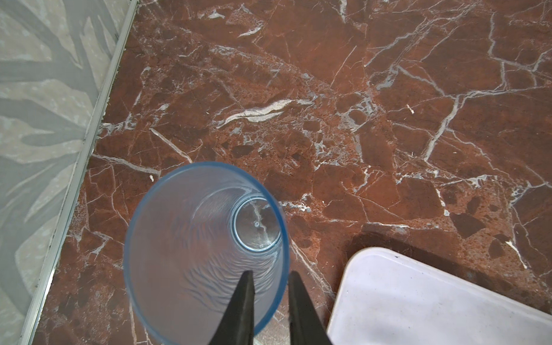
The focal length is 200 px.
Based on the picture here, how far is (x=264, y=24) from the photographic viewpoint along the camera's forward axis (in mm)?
270

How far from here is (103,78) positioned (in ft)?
1.128

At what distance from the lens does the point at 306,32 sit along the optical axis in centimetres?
26.1

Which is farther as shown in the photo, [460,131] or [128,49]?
[128,49]

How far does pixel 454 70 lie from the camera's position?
0.234 m

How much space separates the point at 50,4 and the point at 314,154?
1.309ft

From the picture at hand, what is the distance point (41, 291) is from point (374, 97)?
471 mm

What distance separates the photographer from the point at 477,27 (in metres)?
0.238

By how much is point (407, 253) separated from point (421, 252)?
0.013 meters

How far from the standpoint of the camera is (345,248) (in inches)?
8.67

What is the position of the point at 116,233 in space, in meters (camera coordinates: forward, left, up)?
(0.251, 0.201, -0.071)

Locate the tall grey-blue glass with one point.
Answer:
[189, 239]

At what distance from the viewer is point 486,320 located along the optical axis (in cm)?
19.6

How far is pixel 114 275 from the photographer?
244 mm

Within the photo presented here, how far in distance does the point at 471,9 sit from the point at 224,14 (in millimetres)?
311

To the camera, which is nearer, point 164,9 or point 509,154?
point 509,154

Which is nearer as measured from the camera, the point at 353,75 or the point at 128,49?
the point at 353,75

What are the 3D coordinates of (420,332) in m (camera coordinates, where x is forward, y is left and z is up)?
(0.200, -0.142, -0.146)
